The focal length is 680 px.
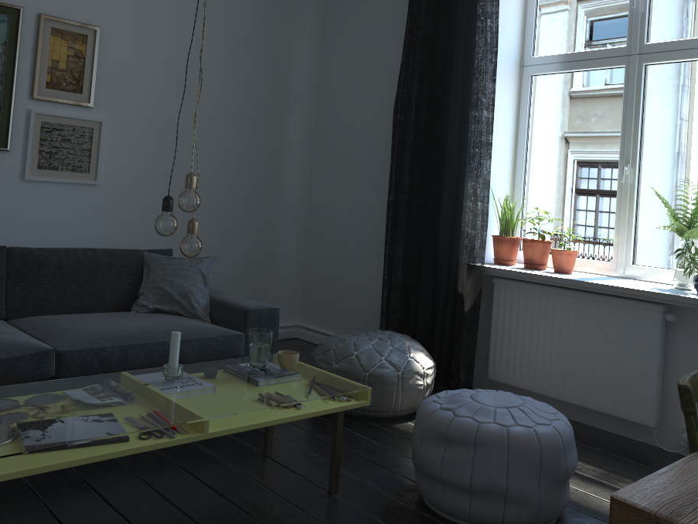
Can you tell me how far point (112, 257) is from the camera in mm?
3924

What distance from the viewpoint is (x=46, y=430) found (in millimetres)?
10043

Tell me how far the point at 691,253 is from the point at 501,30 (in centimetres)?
184

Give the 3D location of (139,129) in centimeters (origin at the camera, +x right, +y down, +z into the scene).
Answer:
(-134, -85, 432)

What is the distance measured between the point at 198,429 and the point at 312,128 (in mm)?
3445

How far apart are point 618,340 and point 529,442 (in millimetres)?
1338

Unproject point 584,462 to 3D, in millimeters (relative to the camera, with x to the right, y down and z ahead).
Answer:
(1064, 894, 3185)

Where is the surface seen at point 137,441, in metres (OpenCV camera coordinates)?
(-0.61, 0.51, 2.06)

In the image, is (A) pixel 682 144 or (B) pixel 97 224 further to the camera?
(B) pixel 97 224

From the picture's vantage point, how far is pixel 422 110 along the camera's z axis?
4.24 metres

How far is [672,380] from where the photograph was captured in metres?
3.40

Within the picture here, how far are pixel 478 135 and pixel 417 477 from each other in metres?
2.02

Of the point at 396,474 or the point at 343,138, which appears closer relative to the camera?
the point at 396,474

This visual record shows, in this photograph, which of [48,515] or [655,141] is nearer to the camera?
[48,515]

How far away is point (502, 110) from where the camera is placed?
4.33m

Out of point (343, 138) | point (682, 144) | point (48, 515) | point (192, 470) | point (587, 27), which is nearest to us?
point (48, 515)

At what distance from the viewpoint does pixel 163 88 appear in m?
4.39

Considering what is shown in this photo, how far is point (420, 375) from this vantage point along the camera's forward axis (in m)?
3.60

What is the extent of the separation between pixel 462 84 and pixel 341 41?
1.41 m

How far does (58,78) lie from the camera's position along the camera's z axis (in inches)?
155

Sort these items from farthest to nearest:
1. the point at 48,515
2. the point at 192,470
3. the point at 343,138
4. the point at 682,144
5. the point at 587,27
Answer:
1. the point at 343,138
2. the point at 587,27
3. the point at 682,144
4. the point at 192,470
5. the point at 48,515

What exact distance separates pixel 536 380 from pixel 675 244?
3.49ft

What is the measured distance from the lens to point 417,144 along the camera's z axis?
4.27 meters
